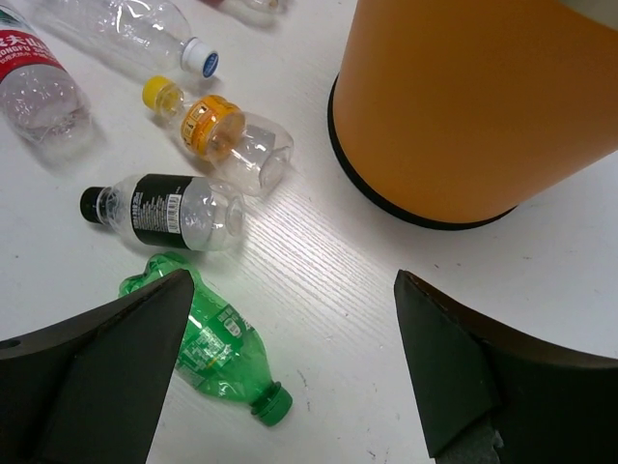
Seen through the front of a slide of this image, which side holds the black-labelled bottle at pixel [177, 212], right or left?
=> left
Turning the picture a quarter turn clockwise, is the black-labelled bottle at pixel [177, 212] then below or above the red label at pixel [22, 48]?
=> below
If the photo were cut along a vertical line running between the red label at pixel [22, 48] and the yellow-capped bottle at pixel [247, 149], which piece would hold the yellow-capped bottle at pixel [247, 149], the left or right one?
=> right
